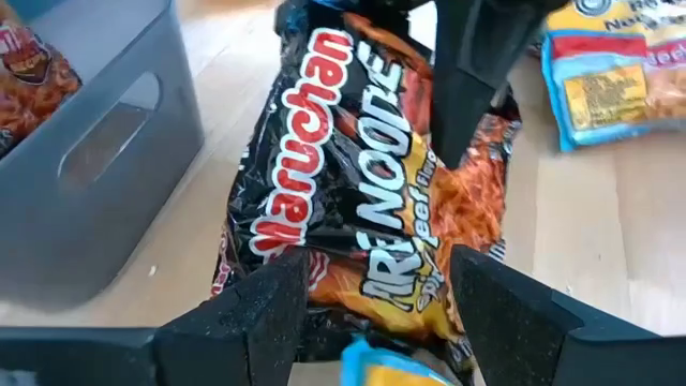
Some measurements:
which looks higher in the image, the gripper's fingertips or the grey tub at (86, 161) the grey tub at (86, 161)
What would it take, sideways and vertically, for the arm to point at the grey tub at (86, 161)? 10.3 cm to the left / 2.5 cm up
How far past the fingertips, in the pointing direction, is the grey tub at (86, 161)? about 2.2 cm
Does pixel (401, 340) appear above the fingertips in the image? no
